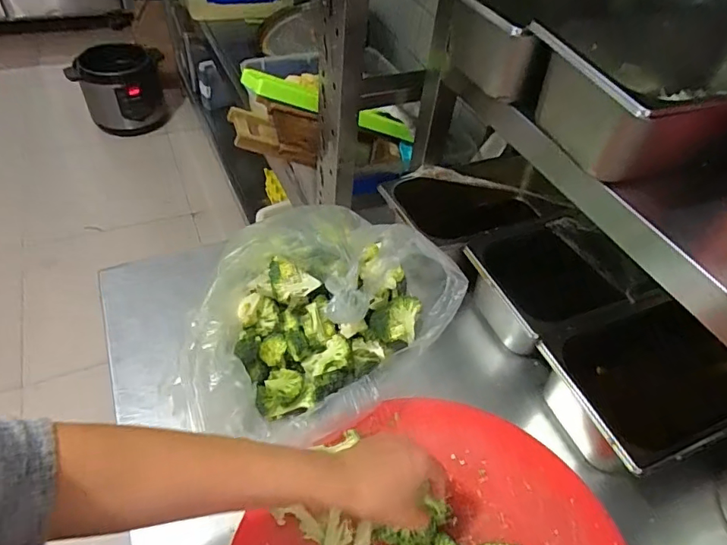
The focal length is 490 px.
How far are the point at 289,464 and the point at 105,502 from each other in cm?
12.7

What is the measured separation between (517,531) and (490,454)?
0.266 ft

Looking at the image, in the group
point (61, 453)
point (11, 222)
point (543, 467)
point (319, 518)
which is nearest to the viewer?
point (61, 453)

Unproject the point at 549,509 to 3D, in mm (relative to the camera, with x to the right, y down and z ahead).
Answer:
(200, 256, 526)

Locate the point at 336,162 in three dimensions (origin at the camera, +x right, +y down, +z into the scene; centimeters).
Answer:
(-4.3, -17.5, 78.0)

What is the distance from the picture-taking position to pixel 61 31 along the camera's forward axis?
2.177 m

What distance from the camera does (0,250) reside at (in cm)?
165.4

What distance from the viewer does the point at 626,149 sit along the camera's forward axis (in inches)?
17.76

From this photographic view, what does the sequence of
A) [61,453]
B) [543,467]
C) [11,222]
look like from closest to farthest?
[61,453] < [543,467] < [11,222]

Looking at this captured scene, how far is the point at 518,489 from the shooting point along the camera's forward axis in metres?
0.539

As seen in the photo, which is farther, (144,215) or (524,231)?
(144,215)

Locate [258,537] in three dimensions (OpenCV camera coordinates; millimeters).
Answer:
(-104, 264, 485)

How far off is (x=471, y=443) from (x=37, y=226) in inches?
69.14

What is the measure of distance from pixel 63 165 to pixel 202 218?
0.629m

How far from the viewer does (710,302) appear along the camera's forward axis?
61.8 centimetres

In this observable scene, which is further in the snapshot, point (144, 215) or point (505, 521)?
point (144, 215)

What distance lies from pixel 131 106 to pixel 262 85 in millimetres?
1326

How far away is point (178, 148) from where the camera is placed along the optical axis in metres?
1.917

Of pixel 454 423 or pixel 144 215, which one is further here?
pixel 144 215

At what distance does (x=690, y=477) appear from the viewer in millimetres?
565

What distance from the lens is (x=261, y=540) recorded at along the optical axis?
48.4cm

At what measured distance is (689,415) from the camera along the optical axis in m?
0.643

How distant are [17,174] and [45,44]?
735 mm
